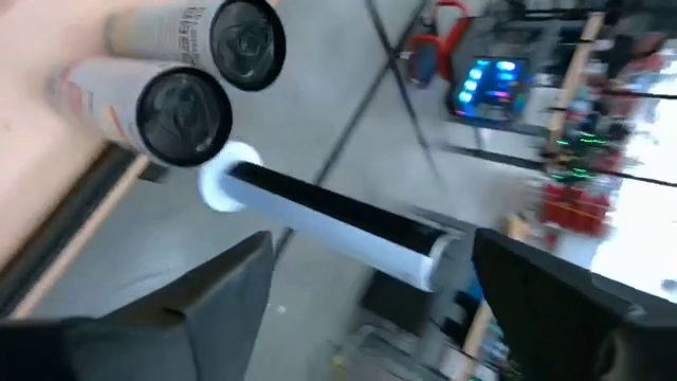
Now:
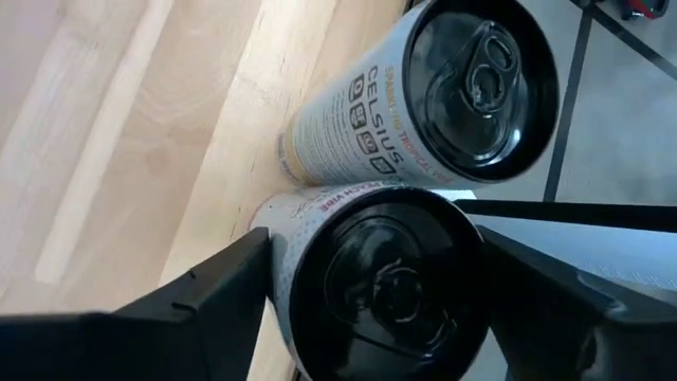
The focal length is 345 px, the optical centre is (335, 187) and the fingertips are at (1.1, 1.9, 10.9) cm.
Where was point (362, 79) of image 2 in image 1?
[194, 10]
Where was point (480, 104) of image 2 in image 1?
[245, 51]
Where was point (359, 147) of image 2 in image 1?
[178, 44]
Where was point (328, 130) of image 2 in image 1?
[161, 29]
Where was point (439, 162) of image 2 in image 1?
[219, 71]
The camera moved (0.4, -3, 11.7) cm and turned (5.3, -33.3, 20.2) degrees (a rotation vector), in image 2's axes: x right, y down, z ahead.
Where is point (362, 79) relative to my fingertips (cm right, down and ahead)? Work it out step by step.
In image 1: (194, 10)
Lens distortion: small, but the point shifts too little to triangulate reliably
Depth by eye ≈ 10.7 cm
Right of the camera = (x − centre x) × depth ÷ focal length = (362 − 335) × 10.7 ÷ 345 = 0.8 cm
Down from the camera = (y − centre y) × depth ÷ focal length = (79 − 187) × 10.7 ÷ 345 = -3.3 cm
From the fingertips = (right, down, depth) − fingertips = (0.8, -3.3, 10.7) − (1.1, 1.9, 10.9) = (-0.3, -5.2, -0.2) cm
Is that point where the fingertips would close? no
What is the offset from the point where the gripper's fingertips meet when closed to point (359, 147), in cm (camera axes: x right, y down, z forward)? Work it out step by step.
In image 1: (178, 44)
Lens distortion: small, but the point shifts too little to triangulate reliably
Depth by eye ≈ 11.5 cm
Right of the camera = (x − centre x) × depth ÷ focal length = (359 − 335) × 11.5 ÷ 345 = 0.8 cm
Down from the camera = (y − centre y) × depth ÷ focal length = (147 − 187) × 11.5 ÷ 345 = -1.3 cm
From the fingertips = (right, down, depth) − fingertips = (0.8, -1.3, 11.5) − (1.1, 1.9, 10.9) = (-0.3, -3.2, 0.6) cm
Is that point where the fingertips would close? no
